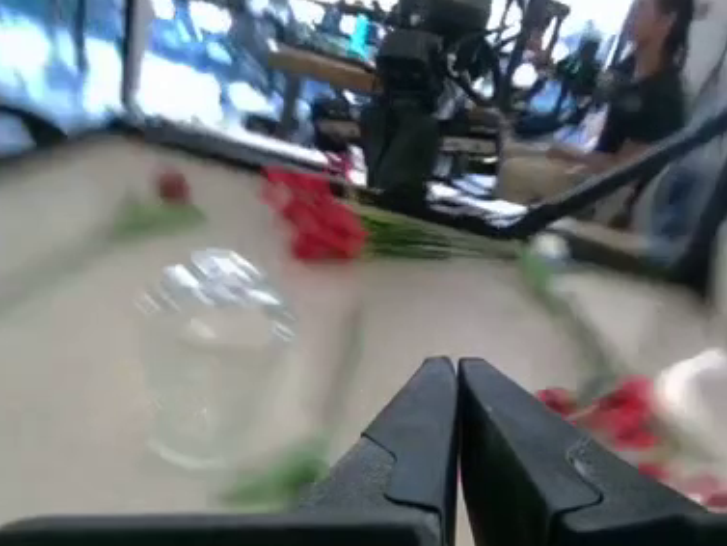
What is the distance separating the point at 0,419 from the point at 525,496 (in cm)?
32.7

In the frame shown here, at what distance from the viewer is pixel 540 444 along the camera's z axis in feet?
0.234

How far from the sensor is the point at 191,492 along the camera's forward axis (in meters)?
0.303

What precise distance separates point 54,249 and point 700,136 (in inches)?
26.62

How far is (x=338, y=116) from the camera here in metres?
0.600

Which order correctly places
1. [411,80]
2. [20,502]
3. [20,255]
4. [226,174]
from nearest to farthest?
[20,502] → [20,255] → [411,80] → [226,174]

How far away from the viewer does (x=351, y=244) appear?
1.929 ft

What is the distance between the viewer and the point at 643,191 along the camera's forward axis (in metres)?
0.758

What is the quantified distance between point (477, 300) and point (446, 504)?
0.526 m

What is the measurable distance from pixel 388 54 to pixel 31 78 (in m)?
3.754

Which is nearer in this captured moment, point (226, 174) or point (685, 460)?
point (685, 460)

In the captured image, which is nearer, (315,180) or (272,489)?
(272,489)

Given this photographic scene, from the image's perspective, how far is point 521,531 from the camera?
6.7 cm

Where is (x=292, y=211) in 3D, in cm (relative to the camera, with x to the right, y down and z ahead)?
(-6.9, -6.0, 62.1)

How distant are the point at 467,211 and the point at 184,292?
0.512m

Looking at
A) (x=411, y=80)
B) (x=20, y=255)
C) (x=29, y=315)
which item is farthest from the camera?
(x=411, y=80)

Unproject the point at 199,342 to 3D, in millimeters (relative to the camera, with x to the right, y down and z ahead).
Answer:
(-71, 31, 278)

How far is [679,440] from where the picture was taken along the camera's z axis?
43.2 cm

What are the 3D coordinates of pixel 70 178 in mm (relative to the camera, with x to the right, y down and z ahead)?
(-283, -91, 620)

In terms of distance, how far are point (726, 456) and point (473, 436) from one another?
0.432 metres

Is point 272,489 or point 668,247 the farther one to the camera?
point 668,247

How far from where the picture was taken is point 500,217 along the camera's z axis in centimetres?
74.9

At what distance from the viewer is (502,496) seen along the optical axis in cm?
7.4
